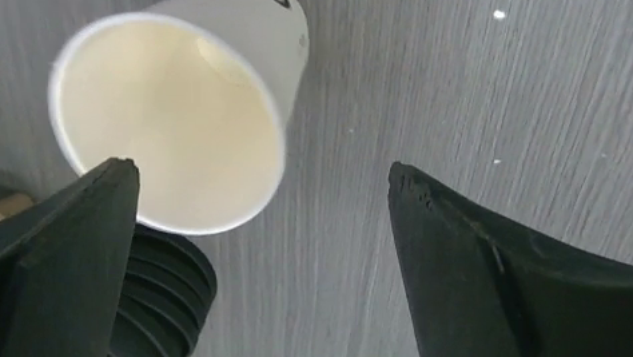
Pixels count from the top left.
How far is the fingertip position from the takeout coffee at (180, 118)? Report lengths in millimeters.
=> 86 mm
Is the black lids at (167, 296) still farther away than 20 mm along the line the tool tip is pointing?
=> Yes
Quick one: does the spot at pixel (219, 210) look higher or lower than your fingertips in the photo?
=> Lower
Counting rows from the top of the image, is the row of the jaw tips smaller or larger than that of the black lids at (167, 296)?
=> Smaller
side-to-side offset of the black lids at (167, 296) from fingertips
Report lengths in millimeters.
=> Left: 64 mm
